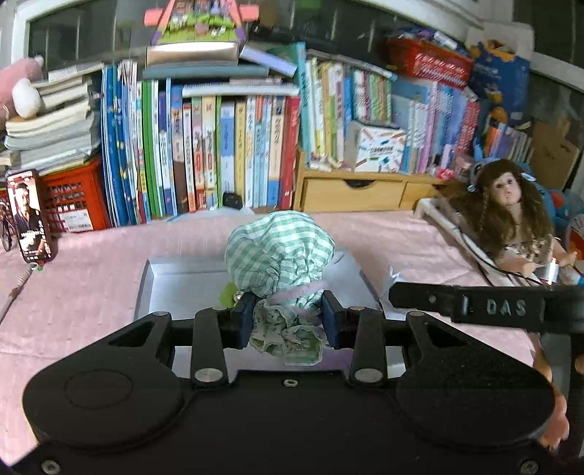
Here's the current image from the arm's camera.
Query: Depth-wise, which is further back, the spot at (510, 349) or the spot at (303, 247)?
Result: spot at (510, 349)
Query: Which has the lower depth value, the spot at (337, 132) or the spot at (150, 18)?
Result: spot at (150, 18)
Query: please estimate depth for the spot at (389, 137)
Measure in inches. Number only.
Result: 20.1
